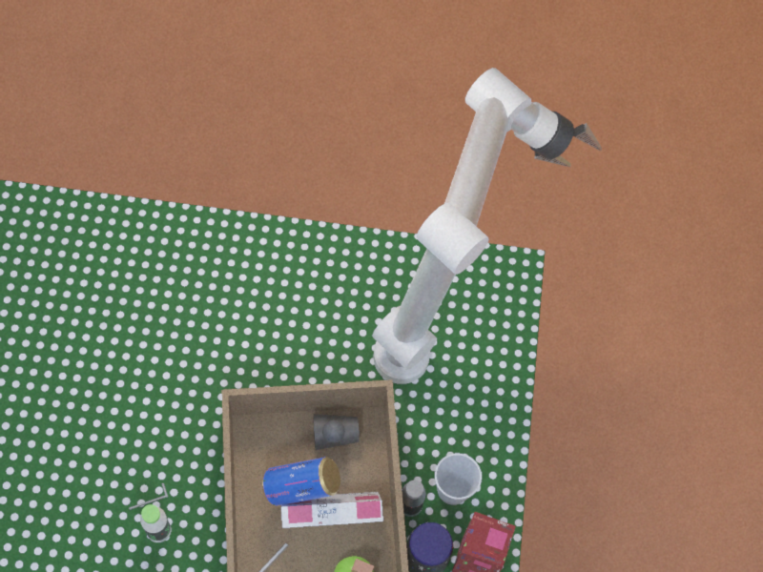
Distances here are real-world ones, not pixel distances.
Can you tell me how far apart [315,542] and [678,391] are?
4.036ft

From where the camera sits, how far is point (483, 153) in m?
2.218

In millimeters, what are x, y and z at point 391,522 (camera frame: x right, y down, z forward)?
(18, 422, 2365)

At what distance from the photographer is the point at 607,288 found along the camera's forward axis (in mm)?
3322

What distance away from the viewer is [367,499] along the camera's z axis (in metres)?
2.302

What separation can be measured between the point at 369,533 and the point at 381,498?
6.8cm

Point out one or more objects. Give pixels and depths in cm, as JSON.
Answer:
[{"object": "bottle", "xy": [413, 498], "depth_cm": 227.5}, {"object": "cup", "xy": [457, 478], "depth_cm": 240.2}]

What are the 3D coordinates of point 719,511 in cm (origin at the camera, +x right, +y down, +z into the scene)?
(79.2, 52.8, 311.2)

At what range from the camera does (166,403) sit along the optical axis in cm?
243.6

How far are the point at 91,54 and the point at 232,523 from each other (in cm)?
171.6

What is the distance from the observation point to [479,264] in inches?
101.33

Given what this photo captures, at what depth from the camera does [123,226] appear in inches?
101.23

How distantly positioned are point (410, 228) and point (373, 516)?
1214mm

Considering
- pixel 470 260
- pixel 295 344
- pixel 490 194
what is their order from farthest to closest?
pixel 490 194
pixel 295 344
pixel 470 260

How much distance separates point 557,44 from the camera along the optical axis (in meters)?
3.598

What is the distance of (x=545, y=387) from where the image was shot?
321.2 centimetres

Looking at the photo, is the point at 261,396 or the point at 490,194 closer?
the point at 261,396

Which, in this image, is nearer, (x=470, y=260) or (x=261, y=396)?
(x=470, y=260)
